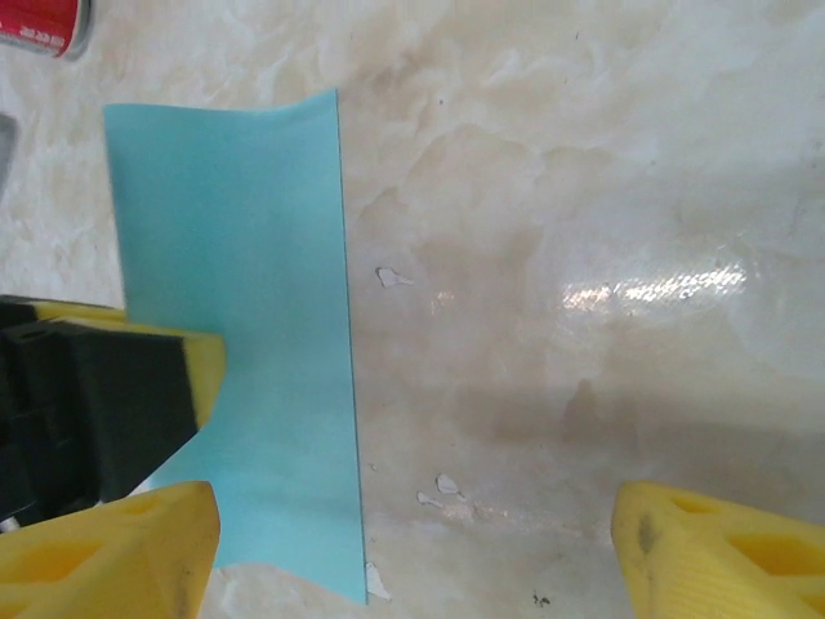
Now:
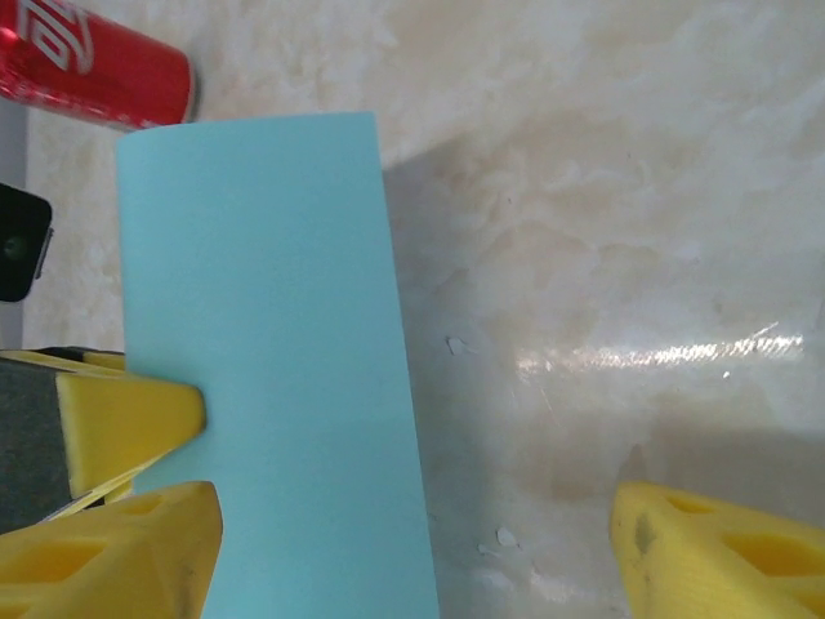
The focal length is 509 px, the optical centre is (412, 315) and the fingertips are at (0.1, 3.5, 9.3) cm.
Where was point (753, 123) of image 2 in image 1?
out of view
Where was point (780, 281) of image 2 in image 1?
[751, 181]
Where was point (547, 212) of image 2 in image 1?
[483, 113]
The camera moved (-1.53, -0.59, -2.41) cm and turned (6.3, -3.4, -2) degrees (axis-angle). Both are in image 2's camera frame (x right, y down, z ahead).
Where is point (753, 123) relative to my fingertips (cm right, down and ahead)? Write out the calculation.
Same point in image 1: out of view, so can't triangulate
Estimated depth ≈ 14.0 cm
Right of the camera ≈ 9.5 cm
Down from the camera ≈ -5.4 cm
From the fingertips = (right, down, depth) − fingertips = (9.5, -5.4, 14.0) − (0.1, 3.5, 9.3) = (9.4, -8.9, 4.7) cm
Would the fingertips close on that exact spot? no
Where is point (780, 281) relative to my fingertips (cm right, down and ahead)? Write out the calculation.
Same point in image 1: (751, 181)
Lens distortion: small
Without the rotation = (751, 181) rotated by (-6.3, 3.4, 2) degrees = (792, 248)
Shift in y = 248 − 281 = -33 px
Pixels from centre = 248 − 315 = -67 px
Depth = (focal length × move down − pixels from centre × move ahead) / shift = (509 × (-0.59) − (-67) × (-2.41)) / (-33) = (-300.31 − 161.47) / (-33) = -461.78 / (-33) = 14.0 cm
Right of the camera ≈ 10.3 cm
Down from the camera ≈ -0.9 cm
From the fingertips = (right, down, depth) − fingertips = (10.3, -0.9, 14.0) − (0.1, 3.5, 9.3) = (10.2, -4.4, 4.7) cm
Would the fingertips close on that exact spot? no
